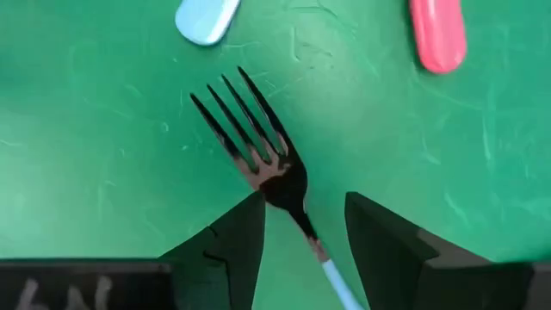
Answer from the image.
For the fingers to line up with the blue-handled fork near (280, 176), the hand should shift 1cm left.
